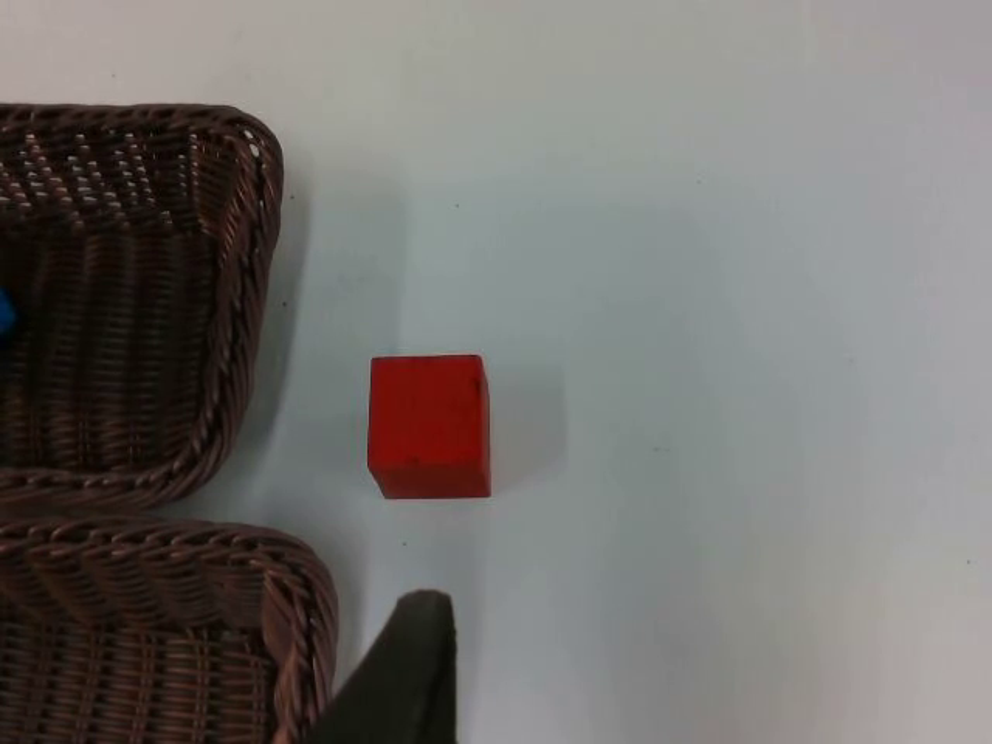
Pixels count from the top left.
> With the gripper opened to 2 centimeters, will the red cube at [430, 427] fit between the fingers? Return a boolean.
False
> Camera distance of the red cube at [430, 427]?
39.0 centimeters.
